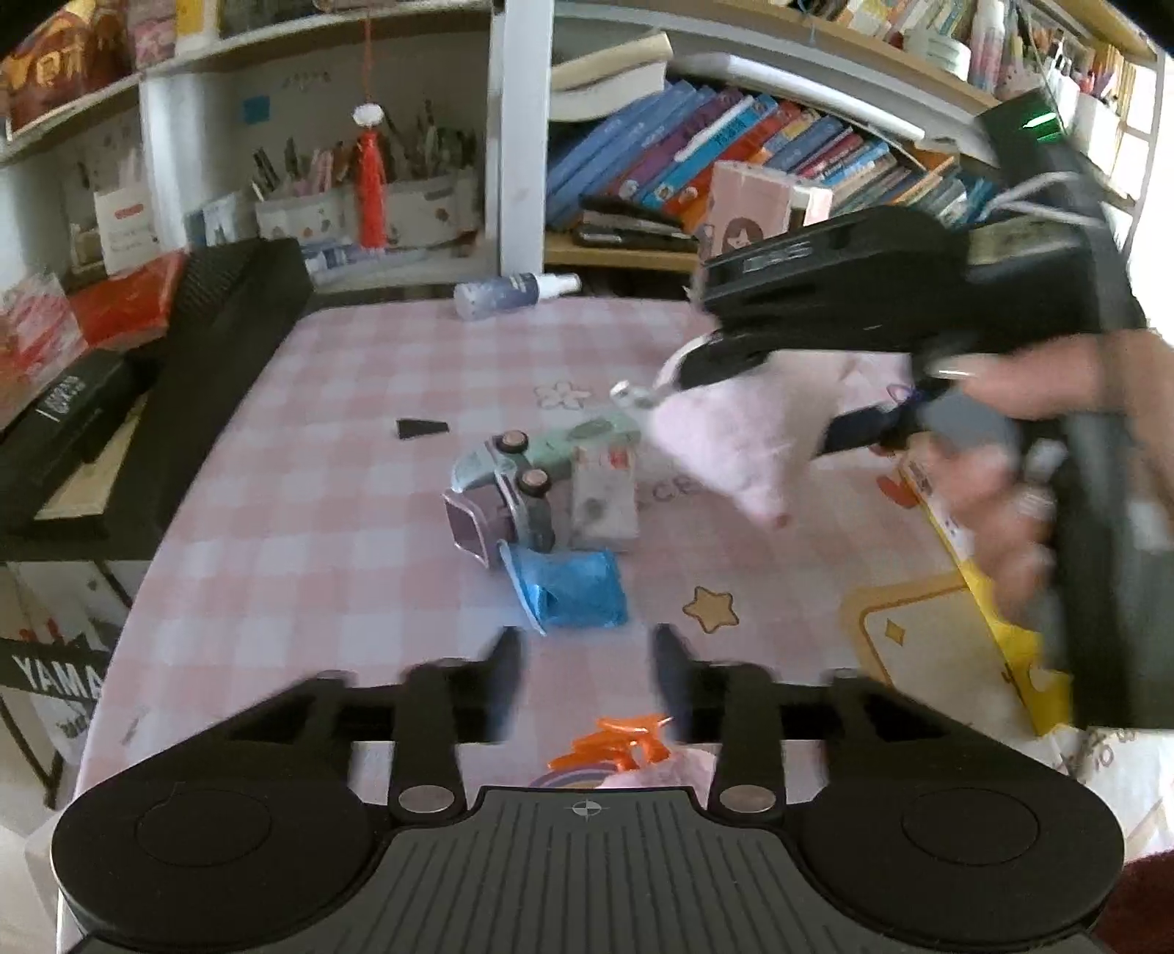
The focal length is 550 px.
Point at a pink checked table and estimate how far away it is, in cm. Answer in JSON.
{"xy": [330, 440], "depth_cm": 31.3}
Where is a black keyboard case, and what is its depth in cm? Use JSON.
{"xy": [184, 382], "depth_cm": 30.1}
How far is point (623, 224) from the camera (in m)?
0.50
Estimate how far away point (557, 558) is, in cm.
22.5
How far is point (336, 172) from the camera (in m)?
0.51
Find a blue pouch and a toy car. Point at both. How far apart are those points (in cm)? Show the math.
Blue pouch: pixel (571, 586), depth ≈ 21.8 cm
Toy car: pixel (513, 477), depth ≈ 23.8 cm
Gap in the image plane ≈ 5.2 cm
Depth gap = 23.8 - 21.8 = 2.0 cm
Total distance = √(gap in the image plane² + depth gap²) = √(5.2² + 2.0²) = 5.6 cm
